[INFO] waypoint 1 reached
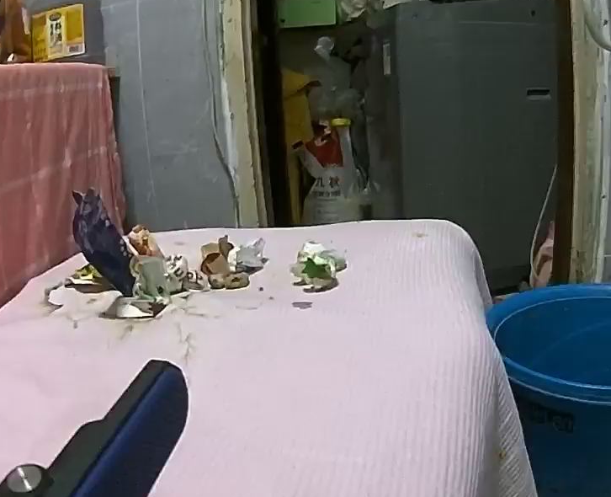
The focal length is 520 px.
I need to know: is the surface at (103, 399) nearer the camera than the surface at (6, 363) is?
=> yes
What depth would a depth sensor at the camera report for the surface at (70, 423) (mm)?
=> approx. 278 millimeters
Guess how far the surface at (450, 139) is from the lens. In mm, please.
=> approx. 1290 millimeters
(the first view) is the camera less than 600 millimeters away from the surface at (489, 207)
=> no
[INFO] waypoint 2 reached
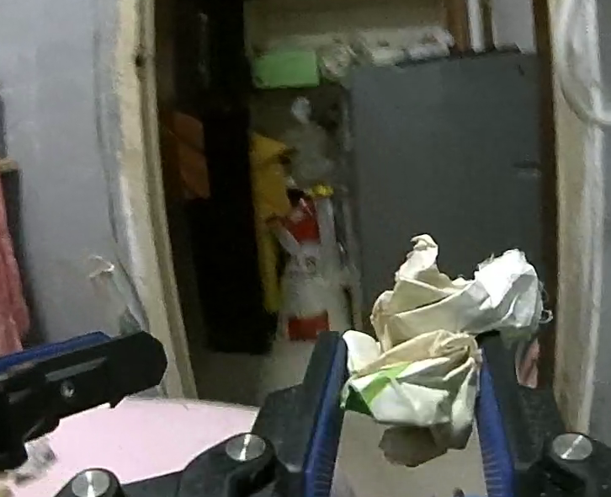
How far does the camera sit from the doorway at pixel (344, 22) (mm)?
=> approx. 1915 millimeters
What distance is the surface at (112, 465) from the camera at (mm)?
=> approx. 354 millimeters
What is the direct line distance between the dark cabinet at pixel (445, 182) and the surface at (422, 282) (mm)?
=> approx. 1037 millimeters
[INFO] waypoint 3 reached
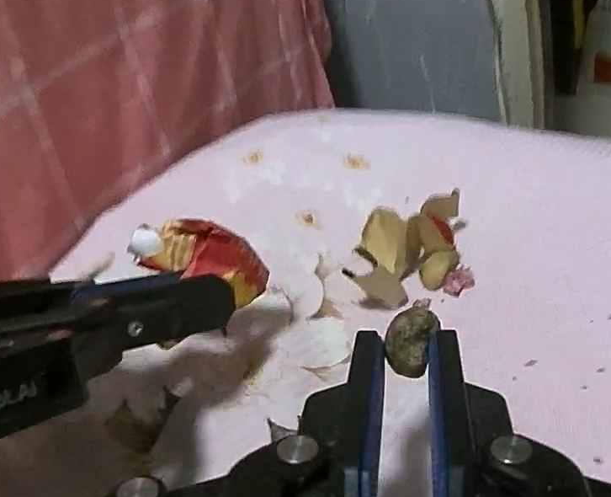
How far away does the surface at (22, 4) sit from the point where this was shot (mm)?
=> approx. 289 millimeters
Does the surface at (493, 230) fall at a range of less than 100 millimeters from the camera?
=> no
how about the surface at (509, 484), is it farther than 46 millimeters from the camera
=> yes
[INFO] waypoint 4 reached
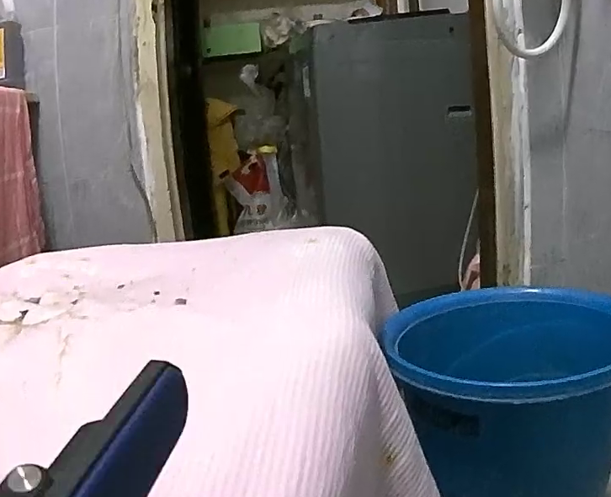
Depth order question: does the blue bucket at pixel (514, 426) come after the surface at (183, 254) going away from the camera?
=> no
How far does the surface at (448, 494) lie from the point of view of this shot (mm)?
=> approx. 428 millimeters
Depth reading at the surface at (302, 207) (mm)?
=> approx. 1754 millimeters
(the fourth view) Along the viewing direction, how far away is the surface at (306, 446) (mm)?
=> approx. 239 millimeters
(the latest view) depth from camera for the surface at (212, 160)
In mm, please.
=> approx. 1851 millimeters
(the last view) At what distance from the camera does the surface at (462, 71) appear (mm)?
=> approx. 1316 millimeters
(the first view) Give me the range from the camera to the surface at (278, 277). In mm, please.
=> approx. 470 millimeters
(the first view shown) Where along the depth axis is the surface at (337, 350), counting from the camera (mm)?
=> approx. 323 millimeters
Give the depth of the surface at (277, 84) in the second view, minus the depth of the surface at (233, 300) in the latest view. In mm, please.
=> 1438 millimeters
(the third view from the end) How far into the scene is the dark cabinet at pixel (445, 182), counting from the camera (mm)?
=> approx. 1104 millimeters
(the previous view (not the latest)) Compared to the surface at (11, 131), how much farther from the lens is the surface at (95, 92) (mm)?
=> approx. 52 millimeters
